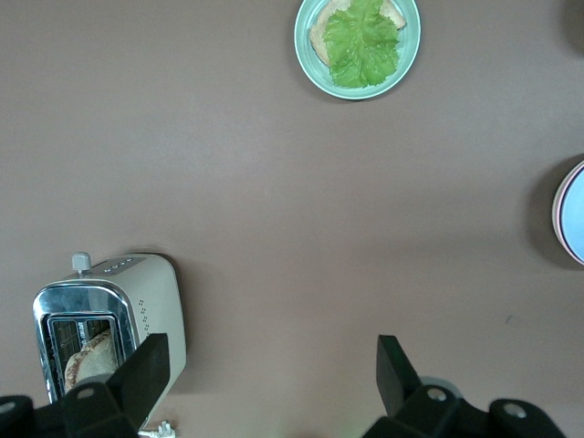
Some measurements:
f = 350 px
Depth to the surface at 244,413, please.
The camera is 70.5 cm from the surface at 244,413.
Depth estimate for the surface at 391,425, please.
Depth: 8.5 cm.
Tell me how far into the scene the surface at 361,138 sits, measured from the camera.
60.5 cm or so.
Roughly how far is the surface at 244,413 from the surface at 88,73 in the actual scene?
About 70.4 cm.
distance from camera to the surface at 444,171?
Depth: 60.4 cm.
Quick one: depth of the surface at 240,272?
It's about 65.8 cm away.
